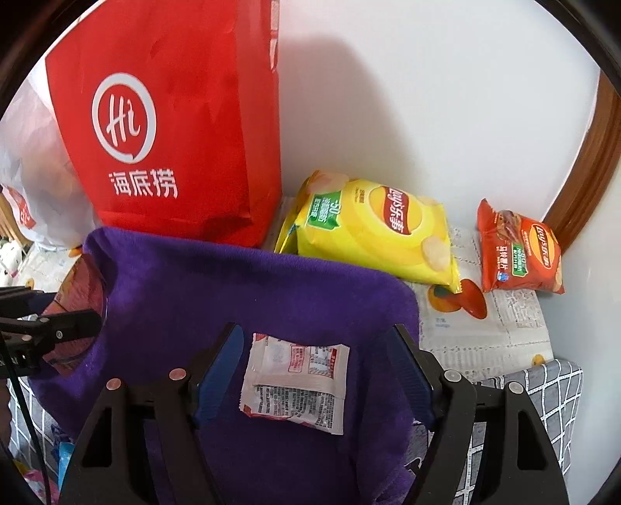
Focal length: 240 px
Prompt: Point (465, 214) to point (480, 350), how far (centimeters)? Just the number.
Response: 21.0

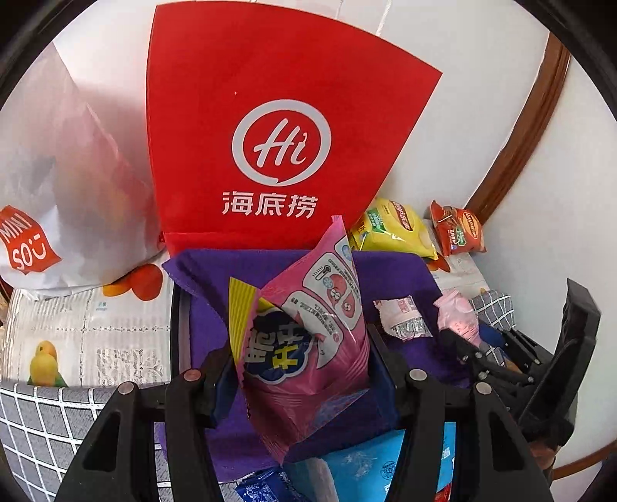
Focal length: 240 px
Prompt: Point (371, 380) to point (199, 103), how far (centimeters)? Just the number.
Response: 20.0

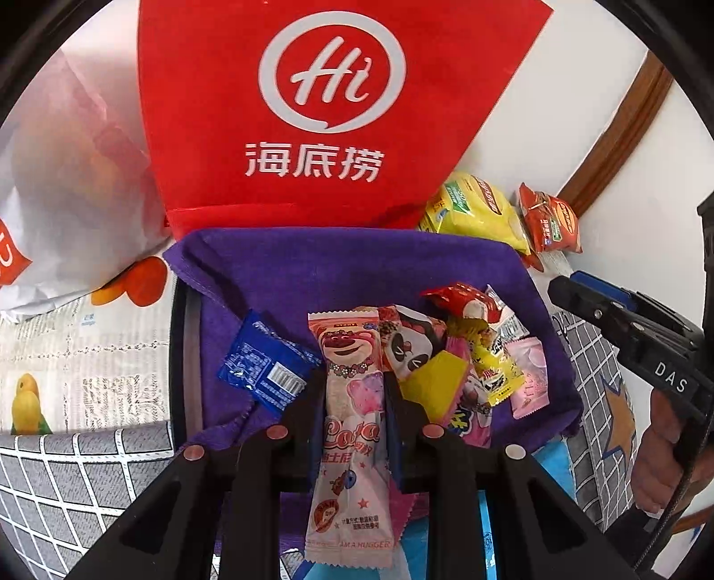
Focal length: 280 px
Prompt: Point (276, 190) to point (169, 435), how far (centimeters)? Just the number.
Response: 18.3

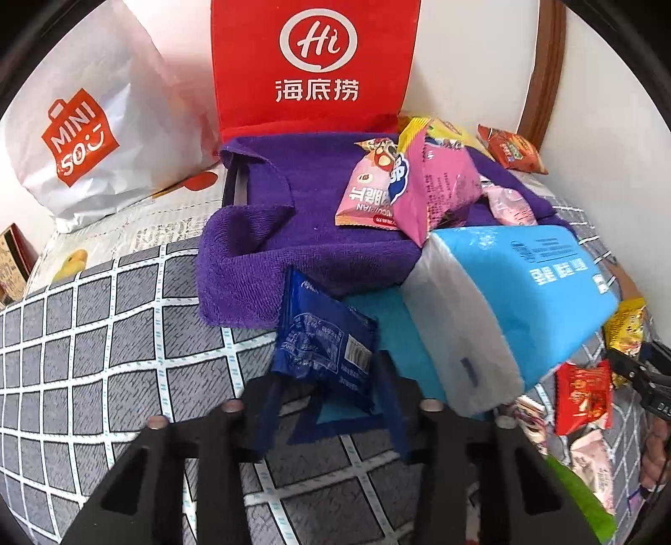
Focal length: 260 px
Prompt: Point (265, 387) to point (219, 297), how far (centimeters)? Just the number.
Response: 5.9

